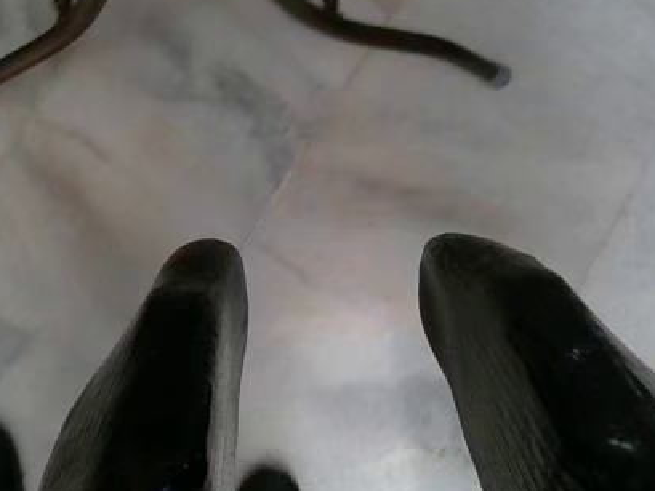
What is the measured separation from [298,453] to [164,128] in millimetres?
372

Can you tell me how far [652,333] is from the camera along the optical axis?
717 mm

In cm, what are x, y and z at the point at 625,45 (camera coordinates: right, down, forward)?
(35.2, -23.9, 79.0)

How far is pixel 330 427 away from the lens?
0.660 metres

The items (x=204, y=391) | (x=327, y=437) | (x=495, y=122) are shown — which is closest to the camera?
(x=204, y=391)

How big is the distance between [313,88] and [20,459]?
49.6 cm

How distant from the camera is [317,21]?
56.6 centimetres

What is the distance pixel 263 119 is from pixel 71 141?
21.6cm

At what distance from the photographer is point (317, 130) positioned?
71.7 cm

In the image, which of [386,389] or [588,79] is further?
[588,79]

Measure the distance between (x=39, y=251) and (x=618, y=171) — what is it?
0.641m

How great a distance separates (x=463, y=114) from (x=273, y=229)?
25.4 cm

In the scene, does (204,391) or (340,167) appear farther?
(340,167)

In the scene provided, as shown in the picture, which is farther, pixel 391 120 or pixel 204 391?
pixel 391 120

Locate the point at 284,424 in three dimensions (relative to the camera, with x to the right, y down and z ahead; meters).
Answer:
(-0.044, 0.179, 0.657)

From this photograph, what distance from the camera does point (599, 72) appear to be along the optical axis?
77.6cm

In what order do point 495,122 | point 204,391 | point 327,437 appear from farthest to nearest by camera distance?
point 495,122 > point 327,437 > point 204,391

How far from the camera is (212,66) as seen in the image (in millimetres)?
721

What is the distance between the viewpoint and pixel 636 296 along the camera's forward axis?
0.723 m

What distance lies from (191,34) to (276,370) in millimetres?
390

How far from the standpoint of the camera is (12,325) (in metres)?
0.650

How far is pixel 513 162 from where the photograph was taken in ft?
2.417

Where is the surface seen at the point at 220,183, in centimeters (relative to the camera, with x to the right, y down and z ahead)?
(-11.7, -6.9, 69.7)
